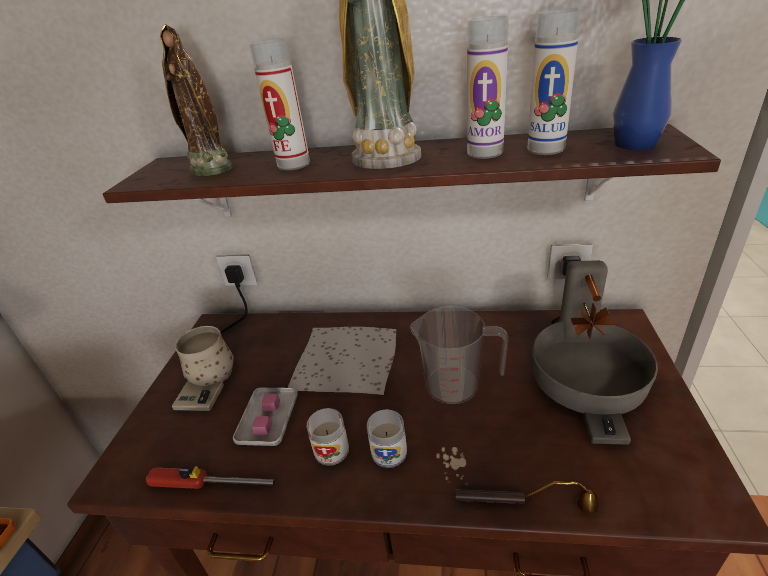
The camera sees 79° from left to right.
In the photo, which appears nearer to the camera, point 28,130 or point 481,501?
point 481,501

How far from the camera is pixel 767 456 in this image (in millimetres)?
1562

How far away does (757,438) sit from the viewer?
5.317 feet

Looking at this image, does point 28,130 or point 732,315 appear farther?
point 732,315

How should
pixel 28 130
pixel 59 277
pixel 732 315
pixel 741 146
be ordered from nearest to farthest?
pixel 741 146, pixel 28 130, pixel 59 277, pixel 732 315

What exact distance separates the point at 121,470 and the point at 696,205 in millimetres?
1174

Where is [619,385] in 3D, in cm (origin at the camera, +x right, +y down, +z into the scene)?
(43.1, 17.8, 84.7)

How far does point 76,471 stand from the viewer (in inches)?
60.61

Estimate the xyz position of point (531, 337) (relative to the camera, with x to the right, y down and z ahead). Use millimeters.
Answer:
(315, 106, 987)

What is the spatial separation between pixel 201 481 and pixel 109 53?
0.792 m

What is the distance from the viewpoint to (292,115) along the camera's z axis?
30.37 inches

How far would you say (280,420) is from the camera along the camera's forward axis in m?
0.862

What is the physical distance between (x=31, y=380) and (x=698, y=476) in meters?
1.674

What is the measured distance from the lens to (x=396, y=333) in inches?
41.04

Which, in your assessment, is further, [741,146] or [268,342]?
[268,342]

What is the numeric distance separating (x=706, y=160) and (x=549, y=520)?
568 mm

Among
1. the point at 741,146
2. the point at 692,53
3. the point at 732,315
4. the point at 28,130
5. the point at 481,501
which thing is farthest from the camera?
the point at 732,315

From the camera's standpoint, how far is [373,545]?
2.482 ft

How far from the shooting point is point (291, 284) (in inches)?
44.13

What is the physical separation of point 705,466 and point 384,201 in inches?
28.28

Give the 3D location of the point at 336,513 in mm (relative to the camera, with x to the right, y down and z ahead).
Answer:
(-72, 343, 703)

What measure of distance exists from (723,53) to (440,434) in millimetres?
785

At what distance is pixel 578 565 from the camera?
0.720 metres
